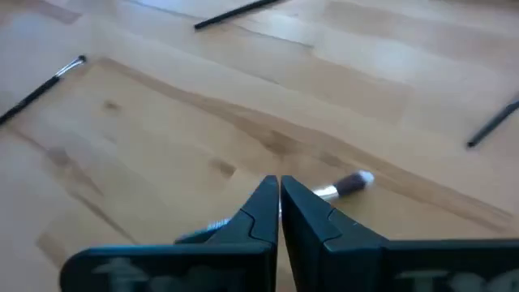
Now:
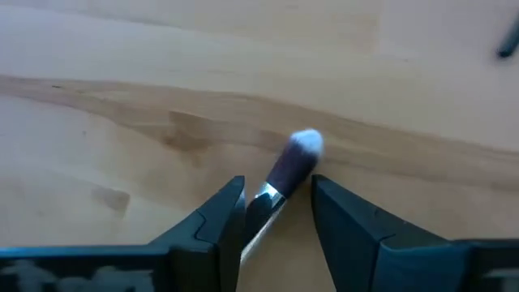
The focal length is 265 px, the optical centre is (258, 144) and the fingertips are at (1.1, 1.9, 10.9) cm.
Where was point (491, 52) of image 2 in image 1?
[464, 142]
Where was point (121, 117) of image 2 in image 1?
[241, 125]
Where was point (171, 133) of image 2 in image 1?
[270, 142]
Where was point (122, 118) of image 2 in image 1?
[241, 126]
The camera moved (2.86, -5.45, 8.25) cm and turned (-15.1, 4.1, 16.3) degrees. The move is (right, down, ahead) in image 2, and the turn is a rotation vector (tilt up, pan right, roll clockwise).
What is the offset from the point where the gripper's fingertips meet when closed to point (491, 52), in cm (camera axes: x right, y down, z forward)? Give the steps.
In image 1: (464, 142)
Lens distortion: small
With the camera's turn undone = (464, 142) rotated by (15.1, -4.1, -16.3) degrees = (429, 16)
Shift in x = 429 − 491 = -62 px
Pixels from centre = 429 − 258 = 171 px
Depth = (focal length × move right − pixels from centre × move ahead) / shift = (265 × 2.86 − 171 × 8.25) / (-62) = (757.9 − 1410.75) / (-62) = -652.85 / (-62) = 10.5 cm
Right of the camera ≈ 9.4 cm
Down from the camera ≈ -3.7 cm
Offset = (right, down, depth) − fingertips = (9.4, -3.7, 10.5) − (1.1, 1.9, 10.9) = (8.3, -5.6, -0.4) cm
Is that point where the fingertips would close? no
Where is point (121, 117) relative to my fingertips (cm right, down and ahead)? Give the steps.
In image 1: (241, 125)
Lens distortion: small
With the camera's turn undone = (241, 125) rotated by (15.1, -4.1, -16.3) degrees = (205, 61)
Shift in x = 205 − 121 = 84 px
Pixels from centre = 205 − 258 = -53 px
Depth = (focal length × move right − pixels from centre × move ahead) / shift = (265 × 2.86 − (-53) × 8.25) / 84 = (757.9 − (-437.25)) / 84 = 1195.15 / 84 = 14.2 cm
Right of the camera = (x − centre x) × depth / focal length = (121 − 258) × 14.2 / 265 = -7.3 cm
Down from the camera = (y − centre y) × depth / focal length = (117 − 144) × 14.2 / 265 = -1.4 cm
Offset = (right, down, depth) − fingertips = (-7.3, -1.4, 14.2) − (1.1, 1.9, 10.9) = (-8.4, -3.3, 3.3) cm
Is that point where the fingertips would close? no
